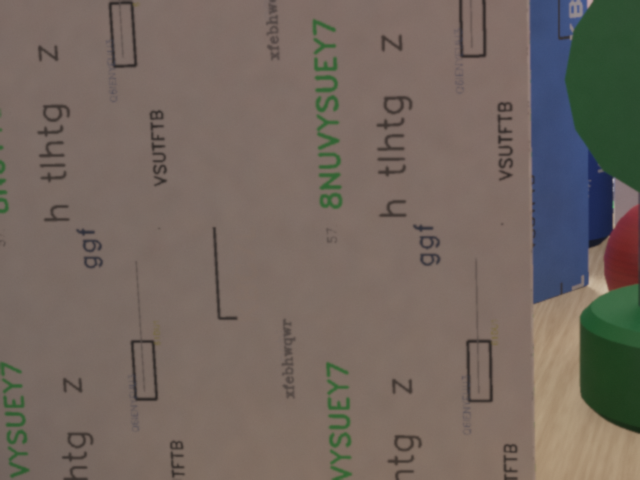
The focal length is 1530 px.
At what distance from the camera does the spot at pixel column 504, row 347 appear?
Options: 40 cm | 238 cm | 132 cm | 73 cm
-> 40 cm
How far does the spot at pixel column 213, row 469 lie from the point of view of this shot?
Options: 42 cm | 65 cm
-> 42 cm
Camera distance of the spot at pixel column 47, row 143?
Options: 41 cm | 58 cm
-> 41 cm
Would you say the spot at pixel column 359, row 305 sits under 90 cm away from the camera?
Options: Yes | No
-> Yes
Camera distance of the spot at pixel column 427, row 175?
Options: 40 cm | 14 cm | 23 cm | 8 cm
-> 40 cm
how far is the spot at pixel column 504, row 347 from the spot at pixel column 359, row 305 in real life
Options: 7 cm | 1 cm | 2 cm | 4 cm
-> 4 cm
